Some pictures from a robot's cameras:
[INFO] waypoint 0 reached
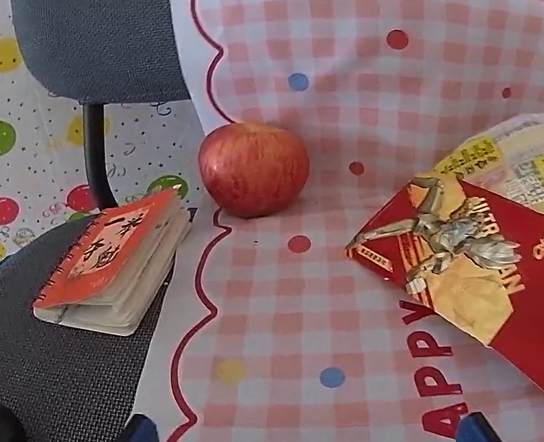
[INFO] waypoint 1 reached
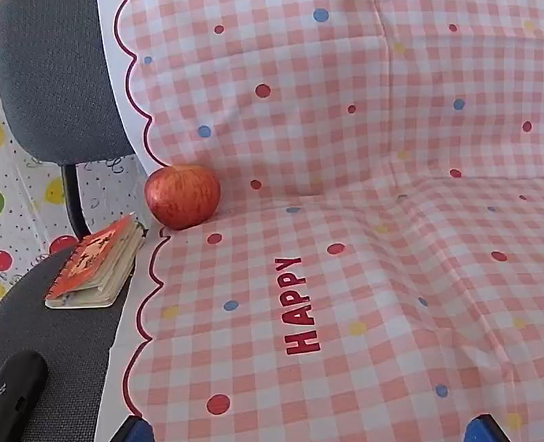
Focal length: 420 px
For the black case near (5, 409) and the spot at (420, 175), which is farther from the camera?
The spot at (420, 175).
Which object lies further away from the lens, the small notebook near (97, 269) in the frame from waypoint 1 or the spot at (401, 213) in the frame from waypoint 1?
The spot at (401, 213) in the frame from waypoint 1.
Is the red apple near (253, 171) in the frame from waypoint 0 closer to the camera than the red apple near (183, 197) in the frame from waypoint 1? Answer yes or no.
Yes.
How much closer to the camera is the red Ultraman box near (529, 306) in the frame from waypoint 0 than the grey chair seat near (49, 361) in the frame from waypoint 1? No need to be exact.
132 mm.
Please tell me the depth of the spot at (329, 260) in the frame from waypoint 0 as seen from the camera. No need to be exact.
Approx. 261 mm.
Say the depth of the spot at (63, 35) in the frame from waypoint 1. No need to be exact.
Approx. 397 mm.
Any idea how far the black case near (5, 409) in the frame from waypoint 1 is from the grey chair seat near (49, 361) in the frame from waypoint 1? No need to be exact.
Approx. 69 mm.
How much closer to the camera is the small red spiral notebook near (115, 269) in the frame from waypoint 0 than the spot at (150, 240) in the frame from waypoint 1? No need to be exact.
214 mm.
